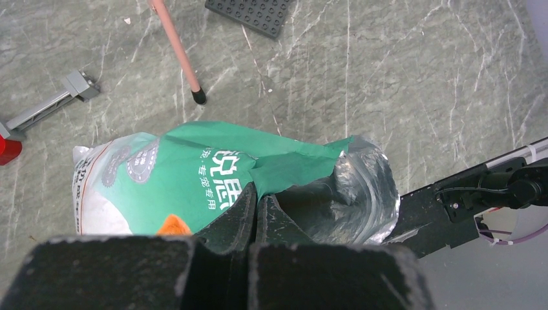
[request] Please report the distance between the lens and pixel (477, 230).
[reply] 52.7 cm from the camera.
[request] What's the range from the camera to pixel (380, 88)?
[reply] About 51.9 cm from the camera.
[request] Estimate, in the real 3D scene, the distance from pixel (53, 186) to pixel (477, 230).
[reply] approx 73.8 cm
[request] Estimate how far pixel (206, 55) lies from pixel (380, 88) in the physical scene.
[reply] ~31.9 cm
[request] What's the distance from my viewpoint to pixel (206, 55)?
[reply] Somewhere near 47.0 cm.
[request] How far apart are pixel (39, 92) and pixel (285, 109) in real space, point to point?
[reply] Roughly 38.8 cm.
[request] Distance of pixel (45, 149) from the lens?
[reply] Maybe 42.1 cm.
